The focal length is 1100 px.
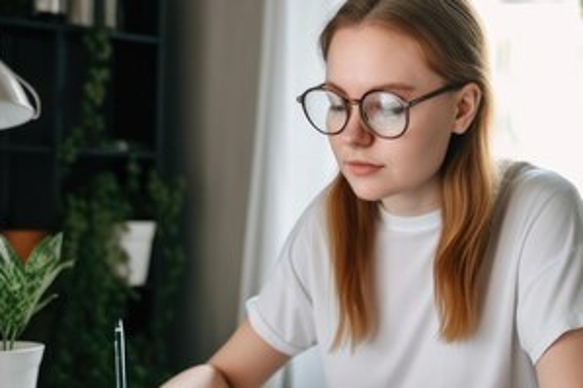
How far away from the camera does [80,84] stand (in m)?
3.69

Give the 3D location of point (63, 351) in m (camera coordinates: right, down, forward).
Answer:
(-0.64, 0.45, 3.18)

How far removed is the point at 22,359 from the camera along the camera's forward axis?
1.63 m

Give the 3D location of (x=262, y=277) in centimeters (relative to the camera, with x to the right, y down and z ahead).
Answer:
(-8, 24, 320)

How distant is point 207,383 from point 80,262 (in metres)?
1.55

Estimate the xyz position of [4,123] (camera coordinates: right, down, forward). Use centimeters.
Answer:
(-37, -9, 148)

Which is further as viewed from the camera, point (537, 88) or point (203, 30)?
point (203, 30)

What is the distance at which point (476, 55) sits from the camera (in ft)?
5.73

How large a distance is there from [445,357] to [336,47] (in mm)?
521

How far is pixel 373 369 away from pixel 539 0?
1.61 meters

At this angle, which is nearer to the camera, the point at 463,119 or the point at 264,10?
the point at 463,119

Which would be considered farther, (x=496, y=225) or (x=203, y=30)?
(x=203, y=30)

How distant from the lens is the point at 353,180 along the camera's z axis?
1.69 meters

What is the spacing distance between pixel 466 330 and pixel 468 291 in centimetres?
6

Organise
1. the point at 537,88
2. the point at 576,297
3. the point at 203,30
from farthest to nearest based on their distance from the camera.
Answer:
the point at 203,30 > the point at 537,88 > the point at 576,297

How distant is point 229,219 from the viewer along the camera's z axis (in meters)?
3.54

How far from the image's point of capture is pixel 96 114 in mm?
3456

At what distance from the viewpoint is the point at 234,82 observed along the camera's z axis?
355 centimetres

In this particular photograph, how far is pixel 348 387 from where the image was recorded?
6.02 feet

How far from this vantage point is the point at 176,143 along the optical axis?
3.77 m

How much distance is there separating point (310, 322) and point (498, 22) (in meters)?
1.45

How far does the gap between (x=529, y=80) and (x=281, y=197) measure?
0.78m

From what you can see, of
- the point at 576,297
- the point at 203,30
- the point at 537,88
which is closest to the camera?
the point at 576,297
